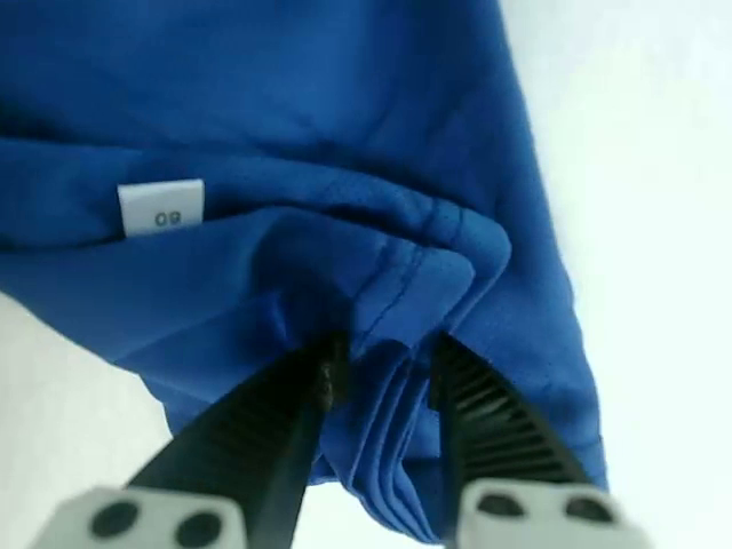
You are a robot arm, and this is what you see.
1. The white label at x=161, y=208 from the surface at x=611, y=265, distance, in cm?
12.3
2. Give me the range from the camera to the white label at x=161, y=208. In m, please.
0.127
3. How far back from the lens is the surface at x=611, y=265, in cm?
14.9
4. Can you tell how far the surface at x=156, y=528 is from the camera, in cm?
6.9
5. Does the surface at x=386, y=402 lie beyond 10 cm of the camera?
Yes.
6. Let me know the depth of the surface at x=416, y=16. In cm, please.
12.1
